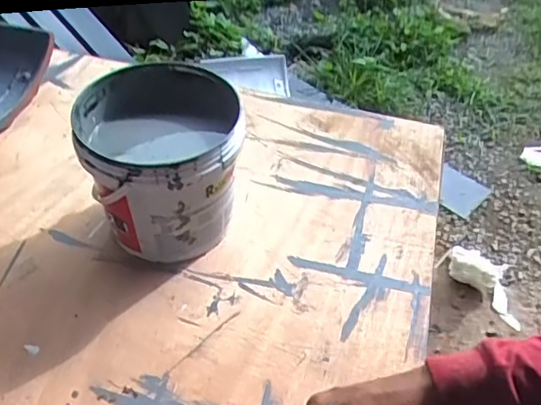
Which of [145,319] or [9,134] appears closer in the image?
[145,319]

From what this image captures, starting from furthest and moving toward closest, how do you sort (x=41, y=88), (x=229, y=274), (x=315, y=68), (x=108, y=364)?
(x=315, y=68) > (x=41, y=88) > (x=229, y=274) > (x=108, y=364)

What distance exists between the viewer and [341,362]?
63.6 cm

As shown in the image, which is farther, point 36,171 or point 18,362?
point 36,171

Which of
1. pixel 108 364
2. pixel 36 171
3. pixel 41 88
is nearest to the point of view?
pixel 108 364

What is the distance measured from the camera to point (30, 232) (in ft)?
2.49

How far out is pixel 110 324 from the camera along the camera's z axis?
0.67 m

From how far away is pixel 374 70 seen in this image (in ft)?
7.37

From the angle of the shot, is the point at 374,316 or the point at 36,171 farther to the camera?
the point at 36,171

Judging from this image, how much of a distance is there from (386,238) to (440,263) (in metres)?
1.05

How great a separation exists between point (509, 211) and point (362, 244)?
52.61 inches

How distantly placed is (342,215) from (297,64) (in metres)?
1.86

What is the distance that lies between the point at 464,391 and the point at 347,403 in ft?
0.27

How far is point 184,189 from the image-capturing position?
2.024 feet

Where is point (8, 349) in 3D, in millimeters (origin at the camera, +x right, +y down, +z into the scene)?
(-300, 168, 639)

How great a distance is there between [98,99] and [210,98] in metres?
0.14

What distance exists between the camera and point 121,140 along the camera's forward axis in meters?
0.68

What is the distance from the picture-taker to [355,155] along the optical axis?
2.862 feet

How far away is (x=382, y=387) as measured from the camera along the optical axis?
41.2cm

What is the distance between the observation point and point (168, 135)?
681mm

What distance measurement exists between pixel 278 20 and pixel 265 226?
7.333 feet

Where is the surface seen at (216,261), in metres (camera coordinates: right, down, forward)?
(-0.071, 0.077, 0.732)

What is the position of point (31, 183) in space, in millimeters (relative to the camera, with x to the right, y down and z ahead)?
(-351, -28, 822)
